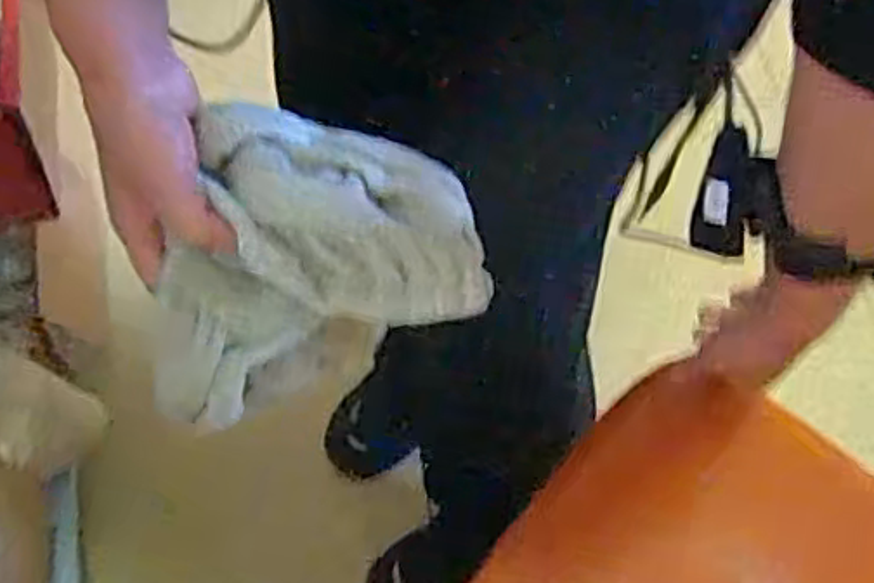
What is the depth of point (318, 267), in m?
0.46
